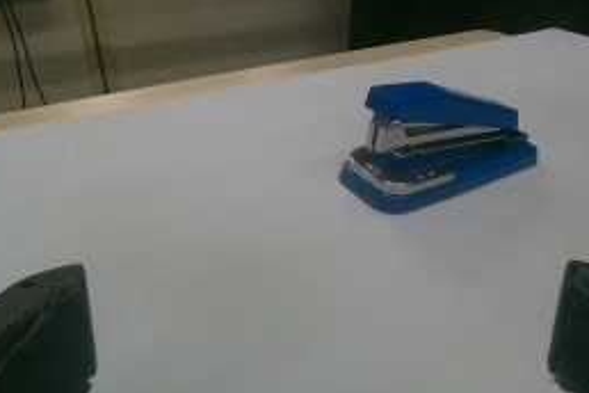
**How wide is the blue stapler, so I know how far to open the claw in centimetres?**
6.5cm.

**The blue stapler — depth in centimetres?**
29.9cm.

